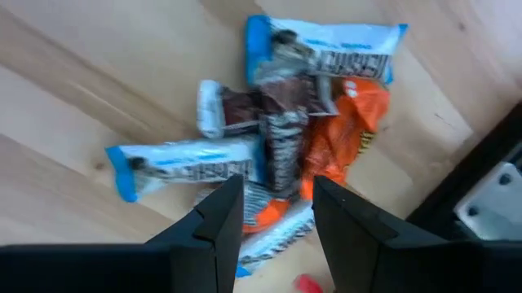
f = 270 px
how far the orange candy bag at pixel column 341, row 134 from gripper fingers The orange candy bag is 6.3 centimetres away.
